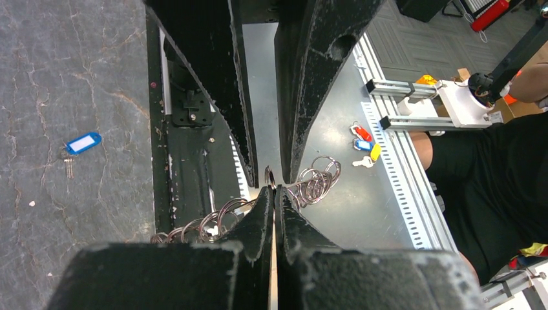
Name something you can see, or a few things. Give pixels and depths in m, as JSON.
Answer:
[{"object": "blue-tagged key", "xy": [83, 143], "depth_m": 0.424}]

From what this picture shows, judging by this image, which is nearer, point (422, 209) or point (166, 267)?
point (166, 267)

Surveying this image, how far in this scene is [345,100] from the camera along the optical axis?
0.692 meters

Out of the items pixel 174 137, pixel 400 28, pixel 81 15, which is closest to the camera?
pixel 174 137

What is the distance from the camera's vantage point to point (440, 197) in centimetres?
93.6

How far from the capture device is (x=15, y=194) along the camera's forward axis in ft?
1.211

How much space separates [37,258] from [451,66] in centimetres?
321.2

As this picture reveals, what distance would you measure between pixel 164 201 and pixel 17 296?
7.67 inches

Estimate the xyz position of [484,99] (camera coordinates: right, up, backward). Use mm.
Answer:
(564, 155, -757)

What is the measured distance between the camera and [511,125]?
2.788 feet

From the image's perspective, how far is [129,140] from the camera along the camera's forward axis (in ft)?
1.497

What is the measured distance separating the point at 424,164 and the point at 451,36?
2.918 m

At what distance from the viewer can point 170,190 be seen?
447 mm

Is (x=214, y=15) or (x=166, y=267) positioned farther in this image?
(x=214, y=15)

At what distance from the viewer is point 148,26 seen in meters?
0.567

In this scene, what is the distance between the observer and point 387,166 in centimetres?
65.0

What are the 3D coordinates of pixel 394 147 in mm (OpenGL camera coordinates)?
(287, 20, -689)

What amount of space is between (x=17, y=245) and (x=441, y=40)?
3457mm
